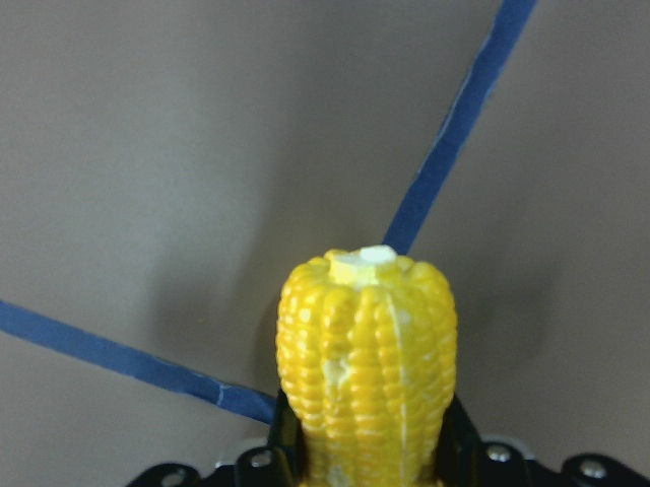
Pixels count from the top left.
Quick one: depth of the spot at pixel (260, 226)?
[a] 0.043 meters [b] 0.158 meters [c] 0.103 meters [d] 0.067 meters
[b]
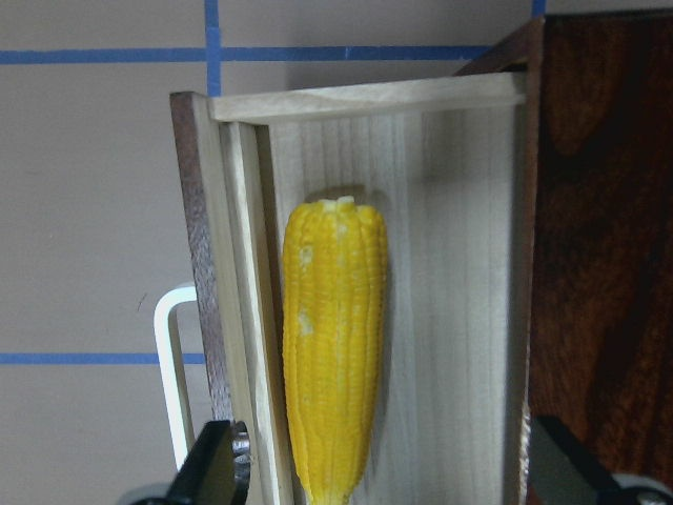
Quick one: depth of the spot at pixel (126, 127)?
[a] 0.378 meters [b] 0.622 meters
[a]
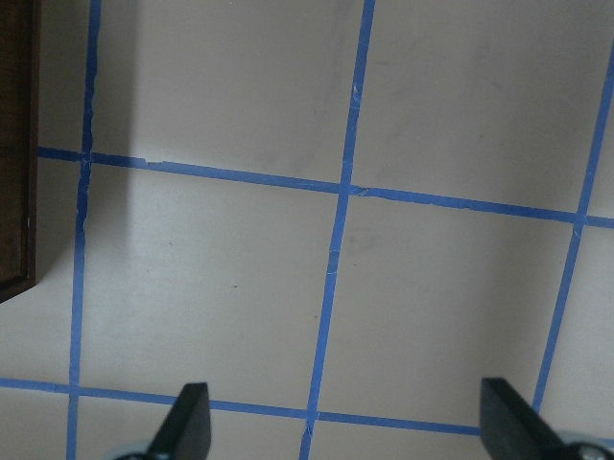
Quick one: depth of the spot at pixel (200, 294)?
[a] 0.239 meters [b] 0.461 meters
[b]
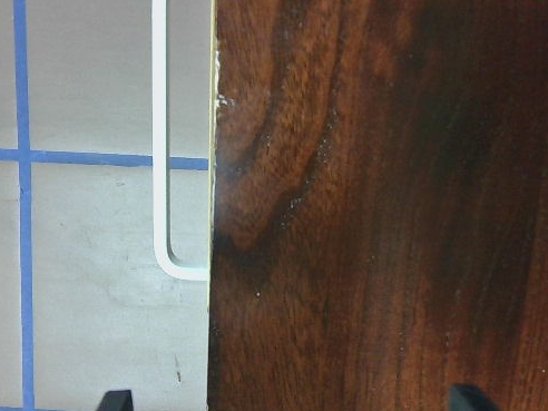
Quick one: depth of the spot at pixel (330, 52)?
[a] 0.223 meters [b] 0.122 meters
[a]
